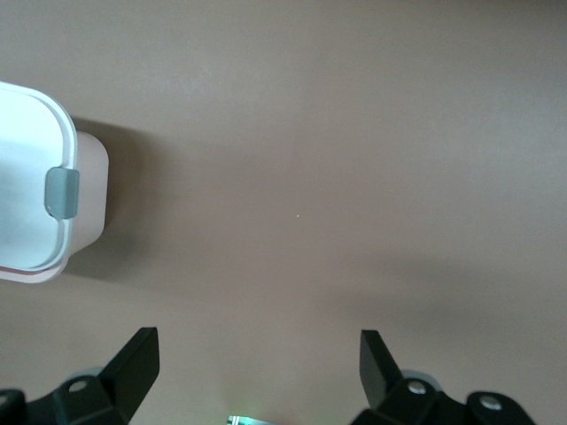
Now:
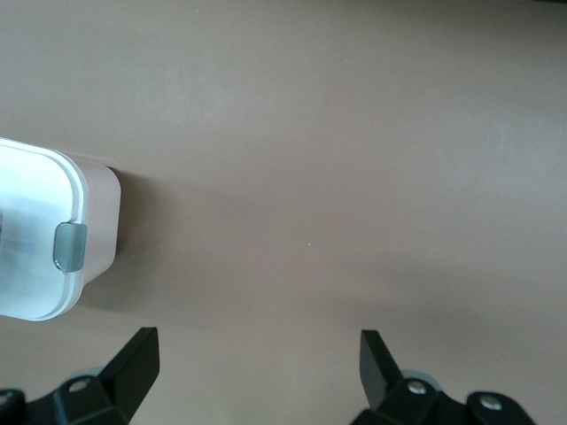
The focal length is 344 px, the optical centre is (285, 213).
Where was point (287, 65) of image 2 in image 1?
[275, 31]
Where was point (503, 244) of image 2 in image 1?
[494, 215]
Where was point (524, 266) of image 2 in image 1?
[514, 238]
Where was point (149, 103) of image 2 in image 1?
[135, 70]
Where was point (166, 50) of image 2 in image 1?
[152, 16]
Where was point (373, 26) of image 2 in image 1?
out of view
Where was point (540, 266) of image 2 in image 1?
[531, 238]
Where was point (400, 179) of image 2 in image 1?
[389, 148]
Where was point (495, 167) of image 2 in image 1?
[487, 136]
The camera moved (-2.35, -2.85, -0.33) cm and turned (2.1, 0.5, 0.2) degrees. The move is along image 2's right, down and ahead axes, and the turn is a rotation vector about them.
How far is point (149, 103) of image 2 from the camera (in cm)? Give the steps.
Match in image 1: (135, 70)
Lens distortion: small
Without the rotation = (135, 70) rotated by (-2.1, -0.5, -0.2) degrees = (133, 85)
Shift in y = 85 − 103 = -18 px
Pixels from centre = 85 − 213 = -128 px
Depth = (focal length × move down − pixels from centre × move ahead) ÷ shift = (344 × (-2.85) − (-128) × (-0.33)) ÷ (-18) = (-980.4 − 42.24) ÷ (-18) = -1022.64 ÷ (-18) = 56.8 cm
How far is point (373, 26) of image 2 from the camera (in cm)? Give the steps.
Match in image 1: out of view, so can't triangulate
Depth by eye ≈ 52.4 cm
